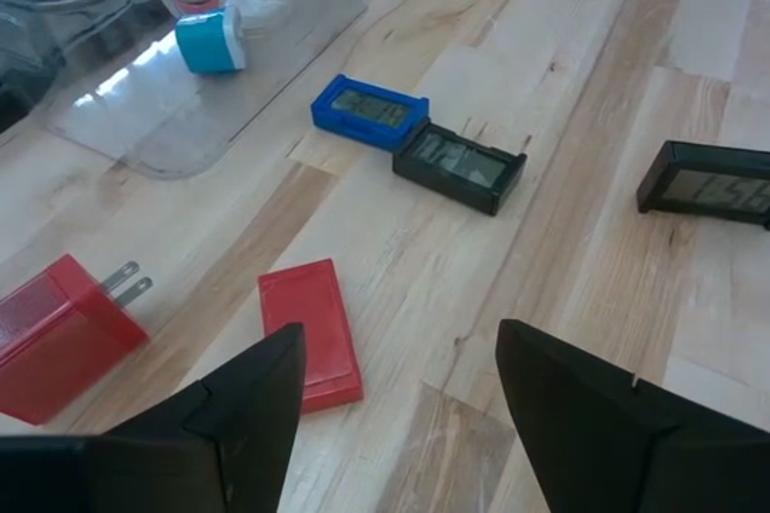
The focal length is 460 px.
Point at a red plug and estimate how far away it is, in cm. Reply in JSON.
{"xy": [42, 342], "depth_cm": 16.9}
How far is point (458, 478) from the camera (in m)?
0.170
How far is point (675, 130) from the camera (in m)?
0.264
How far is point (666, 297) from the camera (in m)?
0.205
